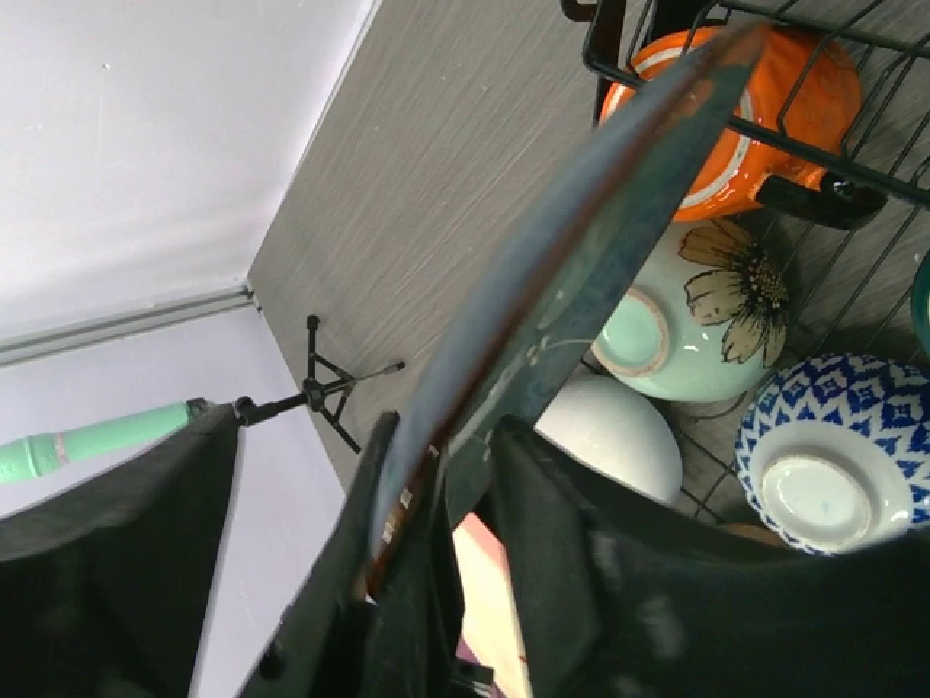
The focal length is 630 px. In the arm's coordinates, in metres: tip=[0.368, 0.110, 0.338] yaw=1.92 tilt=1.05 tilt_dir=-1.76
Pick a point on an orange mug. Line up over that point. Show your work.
Orange mug: at (750, 178)
Where the gripper would land: (899, 242)
Gap right in the image ~ -0.027 m
Gap up in the image ~ 0.036 m
Image right, in the arm's axes = (cos(yaw), sin(yaw)) = (cos(1.92), sin(1.92)) = (-0.342, 0.940)
Image up, in the arm's axes = (-sin(yaw), cos(yaw)) = (-0.940, -0.342)
Move = gap right * image right + gap up * image up = -0.027 * (-0.342, 0.940) + 0.036 * (-0.940, -0.342) = (-0.025, -0.038) m
Target = tip + move = (0.368, 0.110) + (-0.025, -0.038) = (0.343, 0.072) m
Length of the move = sqrt((-0.025)**2 + (-0.038)**2) = 0.045 m
Lined up before moving (within 0.02 m)? 0.045 >= 0.02, so no
